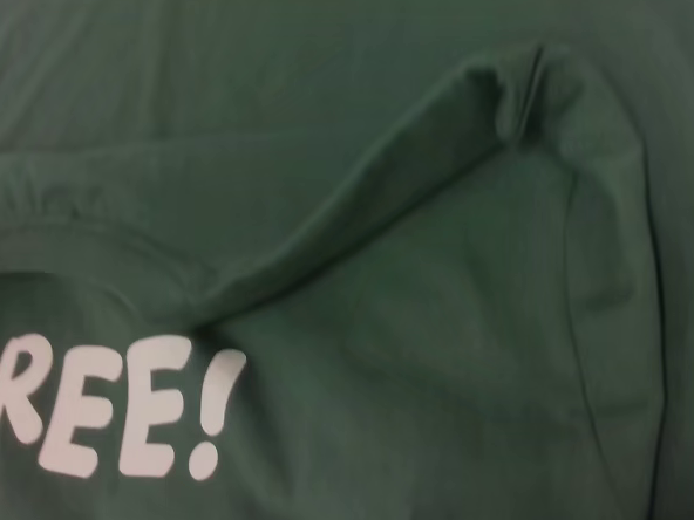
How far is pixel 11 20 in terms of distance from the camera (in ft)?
1.45

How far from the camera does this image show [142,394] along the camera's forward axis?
29.1 cm

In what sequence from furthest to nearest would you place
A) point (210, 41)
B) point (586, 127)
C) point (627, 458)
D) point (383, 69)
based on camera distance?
point (210, 41) > point (383, 69) > point (586, 127) > point (627, 458)

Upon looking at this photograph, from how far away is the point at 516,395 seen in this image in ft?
0.74

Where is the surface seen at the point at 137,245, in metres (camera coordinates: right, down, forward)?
(-0.096, -0.007, 0.328)

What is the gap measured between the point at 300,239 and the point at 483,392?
82 millimetres

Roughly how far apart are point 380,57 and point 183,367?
5.98 inches

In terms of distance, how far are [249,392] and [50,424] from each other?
101mm

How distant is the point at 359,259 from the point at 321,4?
130mm

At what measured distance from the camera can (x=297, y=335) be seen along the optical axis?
0.27 meters

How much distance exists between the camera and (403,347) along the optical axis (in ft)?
0.82

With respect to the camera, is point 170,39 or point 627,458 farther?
point 170,39

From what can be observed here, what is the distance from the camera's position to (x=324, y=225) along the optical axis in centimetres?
24.9

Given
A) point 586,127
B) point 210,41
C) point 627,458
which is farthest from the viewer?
point 210,41

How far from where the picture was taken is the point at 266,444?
262mm

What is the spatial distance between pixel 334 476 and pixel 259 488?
31mm

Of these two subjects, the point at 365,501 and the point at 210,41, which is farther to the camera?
the point at 210,41

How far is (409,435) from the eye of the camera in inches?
9.38

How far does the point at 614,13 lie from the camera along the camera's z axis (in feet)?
0.84

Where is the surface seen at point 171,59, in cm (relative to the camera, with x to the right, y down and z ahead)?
(-8.8, -10.1, 36.1)

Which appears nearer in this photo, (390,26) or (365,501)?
(365,501)

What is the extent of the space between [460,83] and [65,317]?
0.714 ft

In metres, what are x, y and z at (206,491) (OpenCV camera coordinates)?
(-0.052, 0.086, 0.268)
